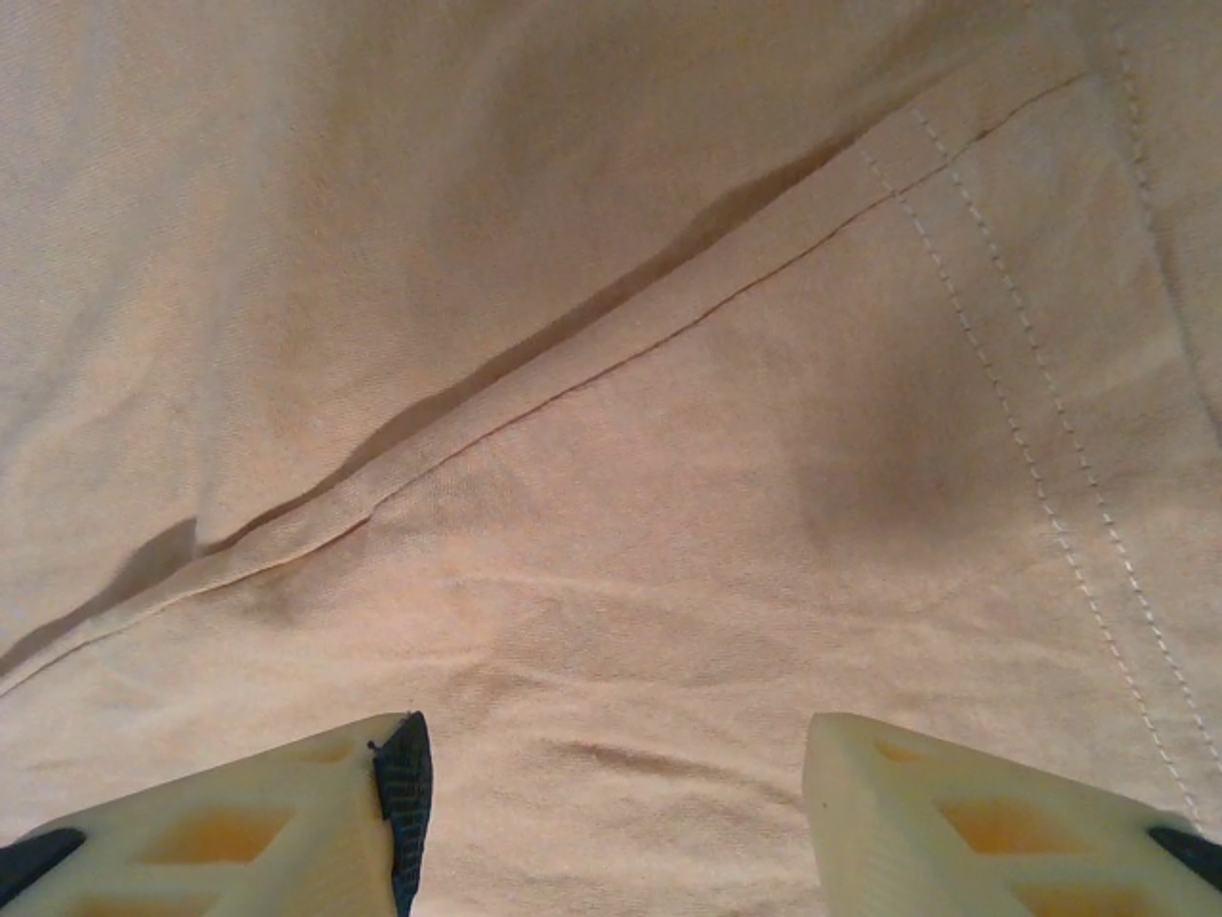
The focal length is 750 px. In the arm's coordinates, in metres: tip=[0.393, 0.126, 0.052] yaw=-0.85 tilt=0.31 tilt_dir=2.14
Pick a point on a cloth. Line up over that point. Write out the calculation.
Cloth: pixel (617, 386)
Going straight down, the gripper lands at: (688, 580)
Gap right in the picture ~ -0.011 m
Gap up in the picture ~ 0.034 m
Picture right, in the arm's axes = (cos(yaw), sin(yaw)) = (cos(-0.85), sin(-0.85)) = (0.660, -0.751)
Picture up, in the arm's axes = (-sin(yaw), cos(yaw)) = (0.751, 0.660)
Move = gap right * picture right + gap up * picture up = -0.011 * (0.660, -0.751) + 0.034 * (0.751, 0.660) = (0.018, 0.031) m
New position = tip + move = (0.393, 0.126) + (0.018, 0.031) = (0.411, 0.157) m
Distance to move = sqrt(0.018**2 + 0.031**2) = 0.036 m
Already lined up (within 0.02 m)? 0.036 >= 0.02, so no
